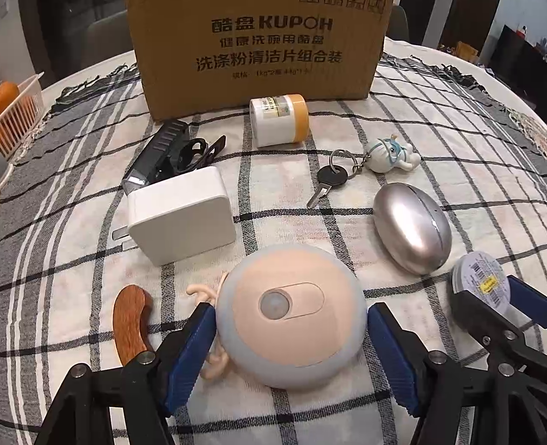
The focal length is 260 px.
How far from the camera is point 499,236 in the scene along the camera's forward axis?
159mm

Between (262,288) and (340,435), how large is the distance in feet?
0.28

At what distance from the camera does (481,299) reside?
0.11 meters

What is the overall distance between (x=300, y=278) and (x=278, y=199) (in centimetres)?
7.8

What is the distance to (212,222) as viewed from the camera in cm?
13.0

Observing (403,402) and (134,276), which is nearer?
(403,402)

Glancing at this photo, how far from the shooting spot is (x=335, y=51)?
0.647 ft

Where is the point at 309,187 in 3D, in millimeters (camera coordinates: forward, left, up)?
(179, -25, 25)

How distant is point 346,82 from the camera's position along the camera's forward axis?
23.2 centimetres

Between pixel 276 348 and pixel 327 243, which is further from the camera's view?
pixel 327 243

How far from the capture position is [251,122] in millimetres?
204

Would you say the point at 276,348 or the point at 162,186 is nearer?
the point at 276,348

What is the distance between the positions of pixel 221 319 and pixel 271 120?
13.6cm

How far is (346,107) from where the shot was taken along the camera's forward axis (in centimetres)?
24.4

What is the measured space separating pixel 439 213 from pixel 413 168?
65 mm

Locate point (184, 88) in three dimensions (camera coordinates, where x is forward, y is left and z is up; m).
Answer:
(0.199, 0.081, 0.120)

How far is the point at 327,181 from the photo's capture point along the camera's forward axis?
178 mm

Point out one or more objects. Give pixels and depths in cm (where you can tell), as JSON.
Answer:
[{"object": "white charger", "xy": [180, 213], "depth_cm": 11.6}, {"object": "yellow lid", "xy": [300, 119], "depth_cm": 17.9}, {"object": "figurine keyring", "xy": [387, 157]}, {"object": "cardboard box", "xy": [260, 39], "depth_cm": 17.6}, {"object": "black clip", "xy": [170, 153], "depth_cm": 16.9}, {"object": "silver egg-shaped case", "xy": [412, 228], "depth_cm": 12.9}]
